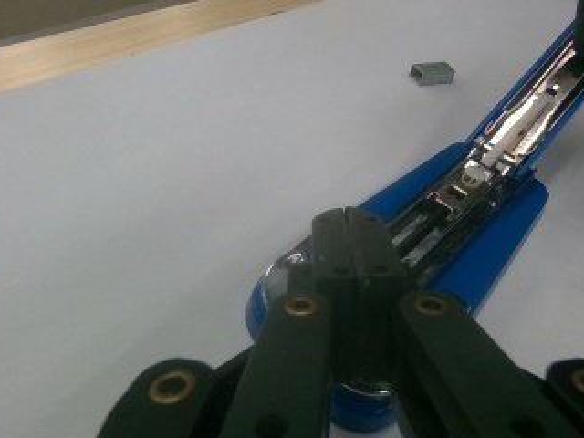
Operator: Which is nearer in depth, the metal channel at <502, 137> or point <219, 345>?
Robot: Point <219, 345>
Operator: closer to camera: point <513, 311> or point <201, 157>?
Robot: Point <513, 311>
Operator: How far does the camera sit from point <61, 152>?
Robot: 17.8 cm
